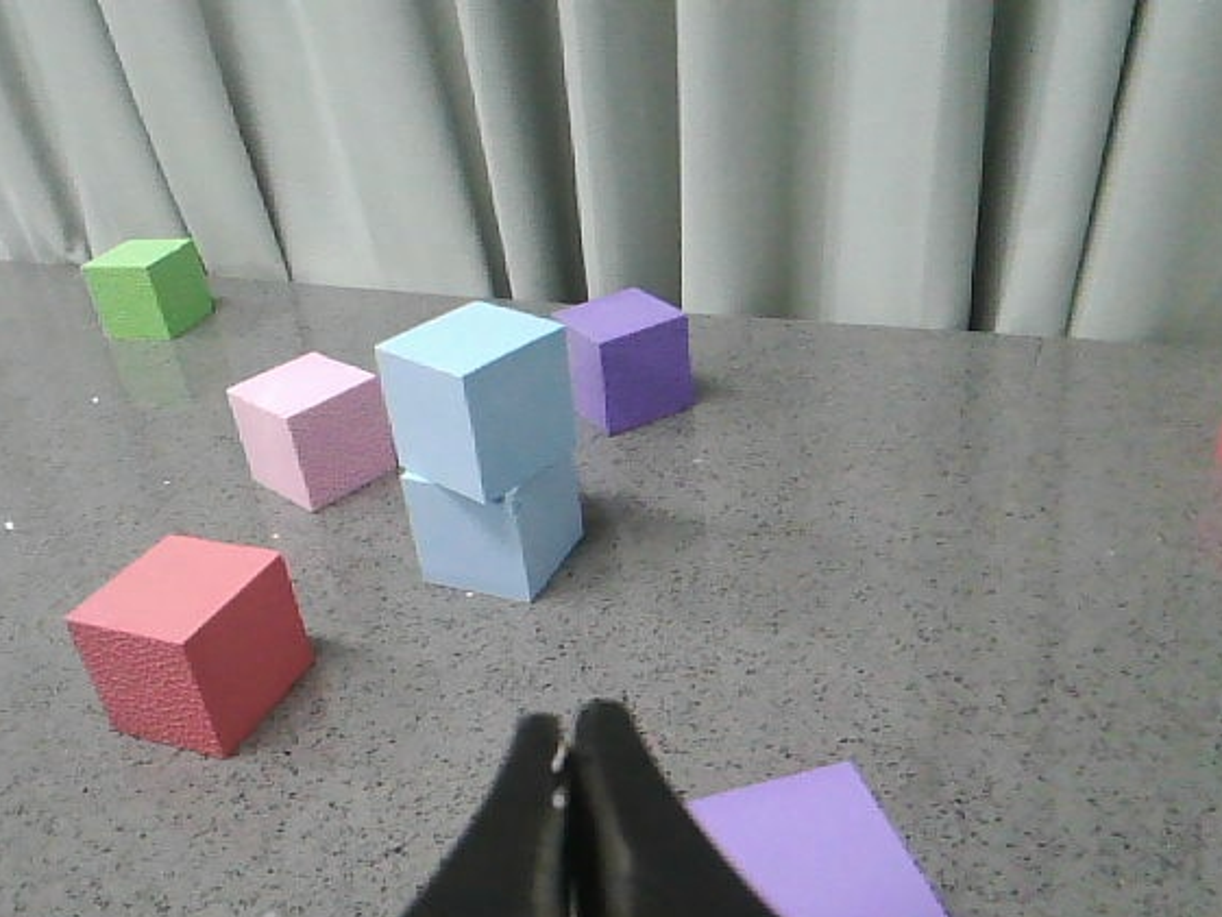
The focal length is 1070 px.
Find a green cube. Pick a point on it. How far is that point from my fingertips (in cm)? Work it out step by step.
Where the fingertips would meet: at (591, 792), depth ≈ 11.7 cm
Green cube: at (147, 284), depth ≈ 81.3 cm
Forward = object depth - fingertip depth = 81.3 - 11.7 = 69.6 cm
Right of the fingertips ≈ -31.7 cm
Down from the fingertips ≈ -19.3 cm
Distance = sqrt(forward^2 + right^2 + down^2) = sqrt(69.6^2 + (-31.7)^2 + (-19.3)^2) = 78.9 cm
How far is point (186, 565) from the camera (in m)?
0.45
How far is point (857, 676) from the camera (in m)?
0.43
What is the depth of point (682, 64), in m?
0.69
